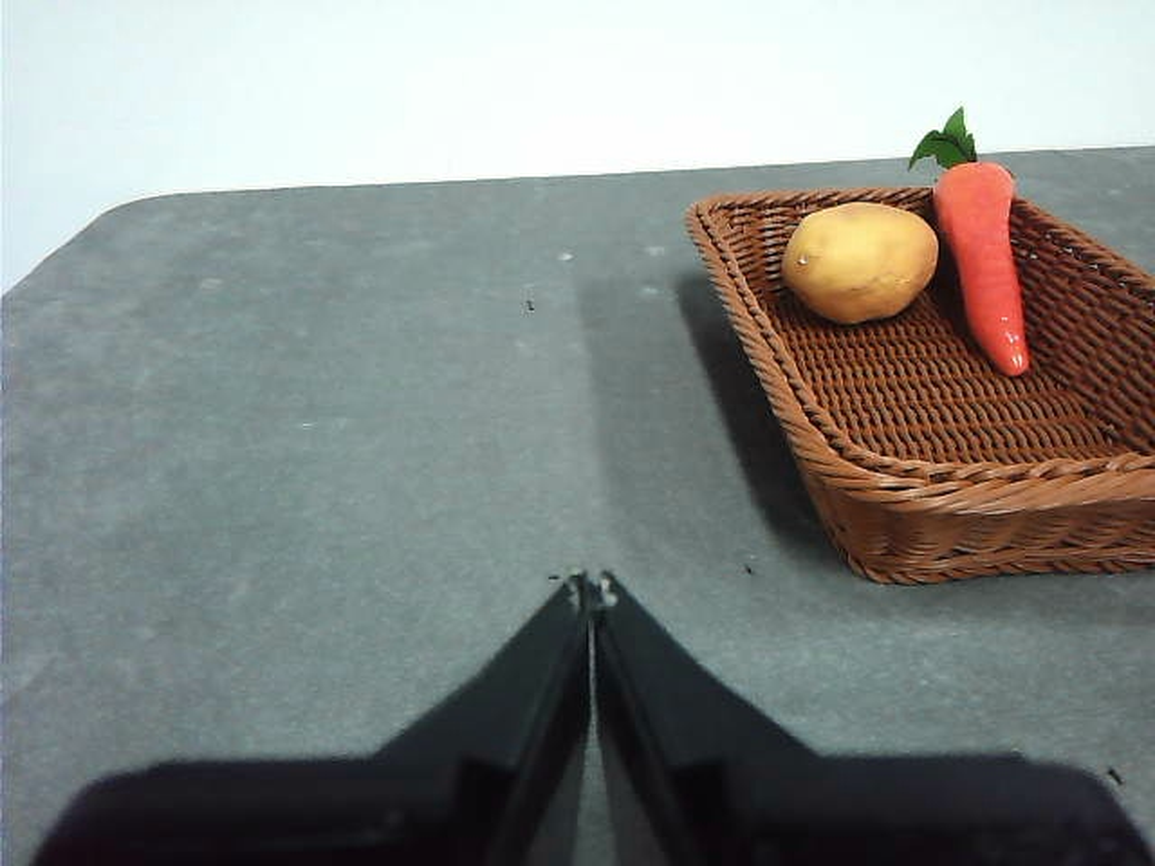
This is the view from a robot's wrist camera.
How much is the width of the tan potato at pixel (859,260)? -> Approx. 7.7 cm
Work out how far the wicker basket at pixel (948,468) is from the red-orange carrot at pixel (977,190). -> Approx. 26.4 cm
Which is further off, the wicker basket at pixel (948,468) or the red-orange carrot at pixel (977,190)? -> The red-orange carrot
